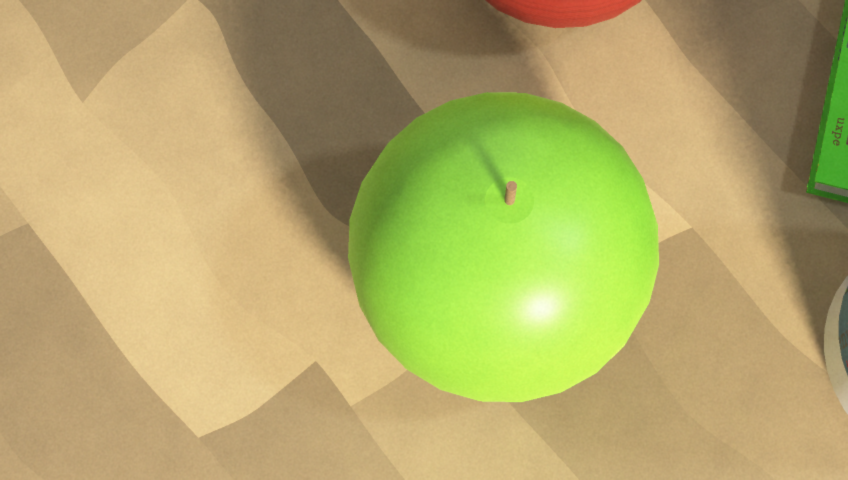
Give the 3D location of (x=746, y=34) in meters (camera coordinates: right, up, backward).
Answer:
(0.100, 0.064, -0.414)

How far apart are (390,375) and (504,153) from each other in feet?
0.292

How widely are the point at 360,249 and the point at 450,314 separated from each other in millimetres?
32

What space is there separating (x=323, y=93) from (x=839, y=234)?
0.526 feet

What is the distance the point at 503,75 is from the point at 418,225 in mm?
103

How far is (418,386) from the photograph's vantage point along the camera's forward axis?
0.382 metres

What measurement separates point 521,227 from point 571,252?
0.53 inches

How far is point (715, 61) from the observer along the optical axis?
41.1cm

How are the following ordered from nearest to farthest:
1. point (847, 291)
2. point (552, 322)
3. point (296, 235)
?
point (552, 322), point (847, 291), point (296, 235)

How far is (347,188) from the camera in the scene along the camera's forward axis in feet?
1.312

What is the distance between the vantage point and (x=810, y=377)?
381 millimetres

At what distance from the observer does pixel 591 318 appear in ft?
1.061

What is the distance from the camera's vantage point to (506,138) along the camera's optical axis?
326 mm

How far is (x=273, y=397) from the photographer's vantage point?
38.1cm

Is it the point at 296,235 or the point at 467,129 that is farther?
the point at 296,235

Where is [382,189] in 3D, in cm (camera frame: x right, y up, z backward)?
(-1.0, 1.3, -33.3)

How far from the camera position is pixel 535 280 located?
31.6 centimetres

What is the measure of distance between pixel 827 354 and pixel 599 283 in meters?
0.096

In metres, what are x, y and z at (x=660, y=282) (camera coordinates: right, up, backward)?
(0.069, -0.012, -0.390)

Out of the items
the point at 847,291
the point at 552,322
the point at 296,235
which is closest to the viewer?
the point at 552,322

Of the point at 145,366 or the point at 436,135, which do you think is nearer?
the point at 436,135

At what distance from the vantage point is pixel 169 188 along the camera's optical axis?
0.401m

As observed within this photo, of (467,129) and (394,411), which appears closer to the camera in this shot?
(467,129)
